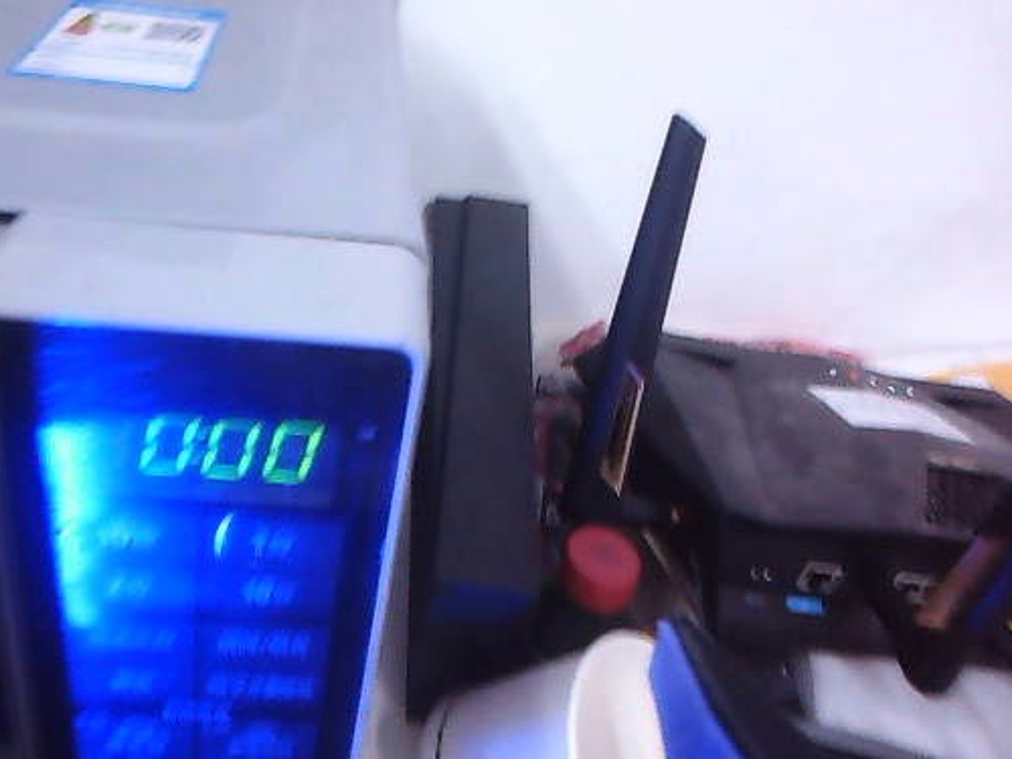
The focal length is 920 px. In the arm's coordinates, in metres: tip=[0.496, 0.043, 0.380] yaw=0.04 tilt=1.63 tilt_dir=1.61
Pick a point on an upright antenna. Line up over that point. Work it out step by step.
Upright antenna: pixel (648, 274)
Going straight down, the gripper lands at: (295, 733)
Error right in the picture ≈ 0.124 m
Error up in the picture ≈ 0.279 m
Picture right, in the arm's axes = (cos(yaw), sin(yaw)) = (cos(0.04), sin(0.04)) = (0.999, 0.040)
Picture up, in the arm's axes = (-sin(yaw), cos(yaw)) = (-0.040, 0.999)
Move = error right · picture right + error up · picture up = 0.124 · (0.999, 0.040) + 0.279 · (-0.040, 0.999) = (0.113, 0.284) m
Goal = tip + move = (0.496, 0.043) + (0.113, 0.284) = (0.609, 0.327) m
Length of the move = √(0.113² + 0.284²) = 0.306 m
Lined up to begin with (within 0.02 m)? 0.306 ≥ 0.02, so no
